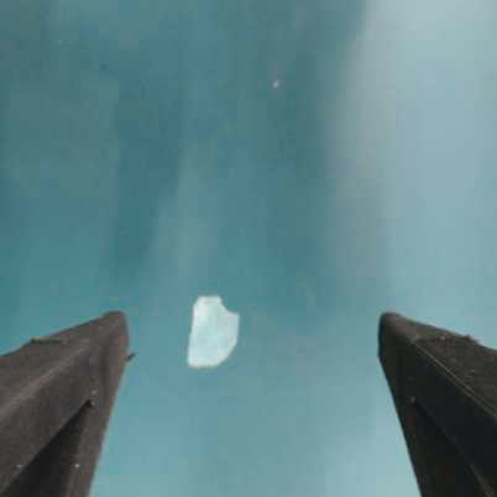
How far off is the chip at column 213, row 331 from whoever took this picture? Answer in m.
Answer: about 0.189 m
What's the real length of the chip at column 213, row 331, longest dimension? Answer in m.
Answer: about 0.017 m
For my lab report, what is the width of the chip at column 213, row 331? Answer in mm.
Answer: about 12 mm
